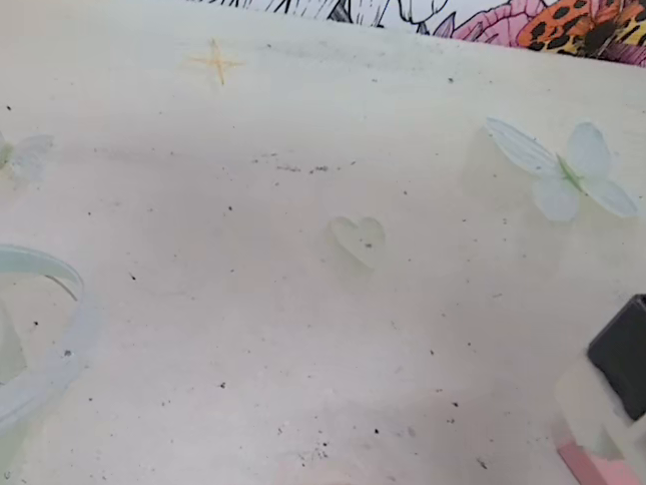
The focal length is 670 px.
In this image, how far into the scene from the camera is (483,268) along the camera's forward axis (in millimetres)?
423

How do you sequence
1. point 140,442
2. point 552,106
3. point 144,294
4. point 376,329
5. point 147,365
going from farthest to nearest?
1. point 552,106
2. point 376,329
3. point 144,294
4. point 147,365
5. point 140,442

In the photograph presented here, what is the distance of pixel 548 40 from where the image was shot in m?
0.61

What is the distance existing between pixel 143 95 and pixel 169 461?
203 millimetres

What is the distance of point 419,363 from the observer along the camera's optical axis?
14.31 inches

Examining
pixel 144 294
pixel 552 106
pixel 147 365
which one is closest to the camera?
pixel 147 365

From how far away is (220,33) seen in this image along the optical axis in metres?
0.44

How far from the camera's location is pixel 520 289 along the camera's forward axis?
0.43 metres

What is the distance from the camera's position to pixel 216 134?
395mm

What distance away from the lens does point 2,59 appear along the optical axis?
363mm

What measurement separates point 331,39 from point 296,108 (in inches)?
2.86

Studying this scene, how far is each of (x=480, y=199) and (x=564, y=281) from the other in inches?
2.72

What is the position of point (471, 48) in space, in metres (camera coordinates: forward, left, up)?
(0.545, -0.101, 0.127)

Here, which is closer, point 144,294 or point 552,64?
point 144,294

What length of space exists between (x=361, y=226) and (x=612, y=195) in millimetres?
210

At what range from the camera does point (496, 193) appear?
0.47 metres

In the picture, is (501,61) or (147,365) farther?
(501,61)

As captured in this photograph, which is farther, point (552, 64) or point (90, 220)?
point (552, 64)

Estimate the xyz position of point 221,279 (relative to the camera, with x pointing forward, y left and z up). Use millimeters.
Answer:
(341, 53, -18)

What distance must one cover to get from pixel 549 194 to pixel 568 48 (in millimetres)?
183

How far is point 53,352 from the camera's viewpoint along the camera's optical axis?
282 millimetres

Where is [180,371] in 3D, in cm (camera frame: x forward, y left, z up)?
(30.3, 6.7, -5.6)

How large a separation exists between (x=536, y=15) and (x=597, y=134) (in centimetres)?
10.1
